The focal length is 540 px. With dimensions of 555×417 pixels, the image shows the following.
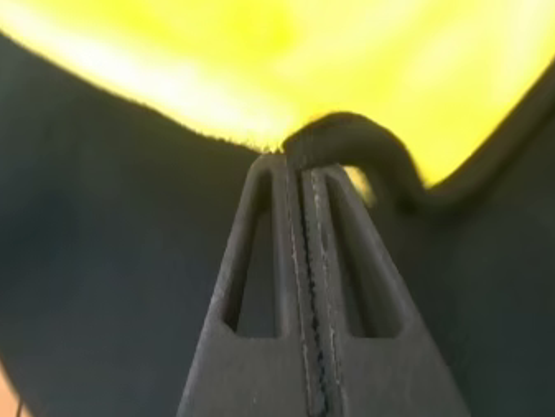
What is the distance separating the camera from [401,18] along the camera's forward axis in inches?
8.83

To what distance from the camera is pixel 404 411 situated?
3.17 inches

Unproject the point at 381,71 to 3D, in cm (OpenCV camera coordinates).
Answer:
(4.3, -5.7, 22.3)

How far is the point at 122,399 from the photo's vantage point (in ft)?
0.831

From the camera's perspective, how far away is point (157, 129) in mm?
285

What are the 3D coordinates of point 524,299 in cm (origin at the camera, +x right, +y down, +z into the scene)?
(8.4, 3.1, 18.6)

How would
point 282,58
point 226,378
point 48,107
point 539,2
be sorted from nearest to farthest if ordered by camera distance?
point 226,378
point 539,2
point 282,58
point 48,107

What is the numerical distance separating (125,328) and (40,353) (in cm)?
6.1

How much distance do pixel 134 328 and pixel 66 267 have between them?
0.062 m

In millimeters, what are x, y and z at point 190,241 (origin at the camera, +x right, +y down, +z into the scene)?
(-42, 16, 257)

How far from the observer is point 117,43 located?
183 millimetres

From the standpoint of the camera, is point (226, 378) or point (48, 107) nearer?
point (226, 378)

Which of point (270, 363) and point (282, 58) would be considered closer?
point (270, 363)

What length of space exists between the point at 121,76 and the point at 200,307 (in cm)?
11.3

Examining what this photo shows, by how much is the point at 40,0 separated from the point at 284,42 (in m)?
0.103

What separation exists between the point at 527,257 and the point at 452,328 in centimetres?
3.6

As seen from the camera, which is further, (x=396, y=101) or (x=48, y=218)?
(x=48, y=218)

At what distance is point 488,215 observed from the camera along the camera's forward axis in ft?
0.650

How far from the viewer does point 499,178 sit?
0.200m

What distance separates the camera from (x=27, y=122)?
0.339 meters

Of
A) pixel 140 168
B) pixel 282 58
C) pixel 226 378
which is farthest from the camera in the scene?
pixel 140 168

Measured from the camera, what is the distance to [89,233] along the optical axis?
29.0cm
